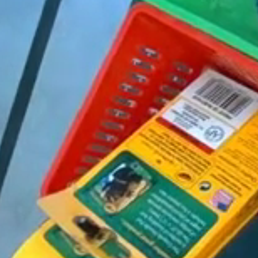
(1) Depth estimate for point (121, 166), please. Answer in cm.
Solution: 26.1 centimetres
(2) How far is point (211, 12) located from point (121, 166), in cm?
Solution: 9.8 centimetres
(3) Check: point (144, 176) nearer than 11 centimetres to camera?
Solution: No
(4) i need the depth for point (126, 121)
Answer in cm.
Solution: 29.1 centimetres
